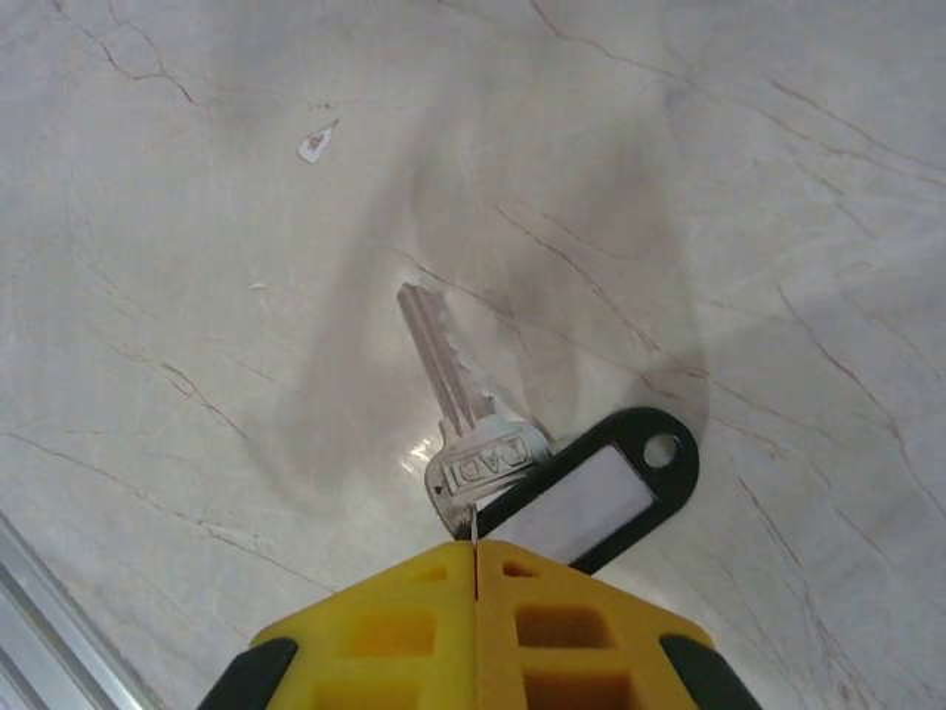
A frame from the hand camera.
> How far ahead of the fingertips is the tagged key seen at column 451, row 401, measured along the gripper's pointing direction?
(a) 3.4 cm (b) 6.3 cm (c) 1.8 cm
(a)
